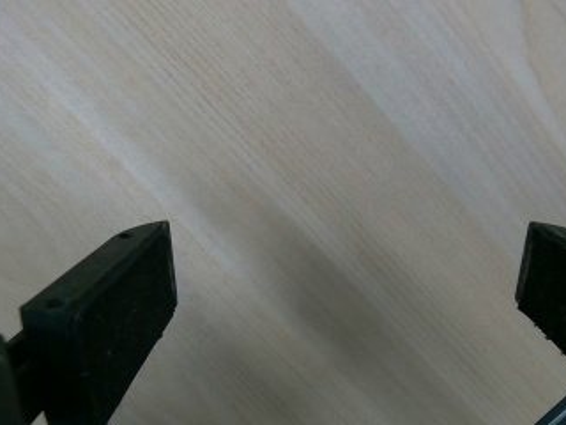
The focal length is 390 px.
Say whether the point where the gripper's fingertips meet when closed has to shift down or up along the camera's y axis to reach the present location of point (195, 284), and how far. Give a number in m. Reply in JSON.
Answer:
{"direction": "down", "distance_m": 0.021}

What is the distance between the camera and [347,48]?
0.452ft

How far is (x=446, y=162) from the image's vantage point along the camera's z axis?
0.143 metres

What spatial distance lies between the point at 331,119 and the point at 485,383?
126 mm

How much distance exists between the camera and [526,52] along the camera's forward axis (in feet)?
0.449

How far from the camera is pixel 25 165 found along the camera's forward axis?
145 millimetres

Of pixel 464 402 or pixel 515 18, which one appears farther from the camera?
pixel 464 402

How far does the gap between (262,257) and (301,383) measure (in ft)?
0.178

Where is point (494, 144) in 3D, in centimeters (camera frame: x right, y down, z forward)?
(8.1, -2.6, 14.2)

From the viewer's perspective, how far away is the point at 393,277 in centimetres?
14.9

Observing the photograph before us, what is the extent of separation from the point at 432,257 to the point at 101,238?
12.7 centimetres

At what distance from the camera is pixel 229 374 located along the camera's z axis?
15.5 cm

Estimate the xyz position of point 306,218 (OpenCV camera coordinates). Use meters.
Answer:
(0.009, 0.002, 0.146)

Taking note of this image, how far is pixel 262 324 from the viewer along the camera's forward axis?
0.152 metres

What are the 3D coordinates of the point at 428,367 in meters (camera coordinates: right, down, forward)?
(0.060, 0.064, 0.154)

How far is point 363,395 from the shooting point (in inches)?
6.13

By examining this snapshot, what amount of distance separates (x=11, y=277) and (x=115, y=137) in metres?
0.066

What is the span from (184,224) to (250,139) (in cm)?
4.0

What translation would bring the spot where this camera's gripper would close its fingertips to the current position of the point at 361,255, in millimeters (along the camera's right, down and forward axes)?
(13, 10, 37)

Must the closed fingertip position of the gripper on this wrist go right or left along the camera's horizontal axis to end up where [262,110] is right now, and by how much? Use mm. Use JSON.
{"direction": "left", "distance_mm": 25}

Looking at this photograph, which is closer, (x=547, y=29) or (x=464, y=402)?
(x=547, y=29)

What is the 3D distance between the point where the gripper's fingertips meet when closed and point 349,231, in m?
0.036

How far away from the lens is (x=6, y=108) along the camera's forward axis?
14.2 cm
